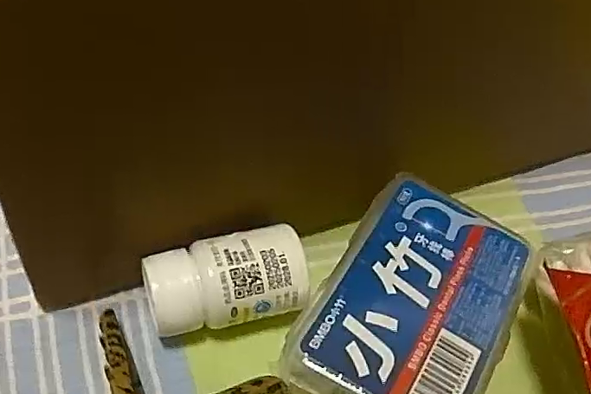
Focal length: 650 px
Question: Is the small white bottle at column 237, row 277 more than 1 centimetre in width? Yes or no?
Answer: Yes

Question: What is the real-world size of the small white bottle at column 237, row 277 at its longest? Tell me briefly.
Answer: Approximately 4.7 centimetres.

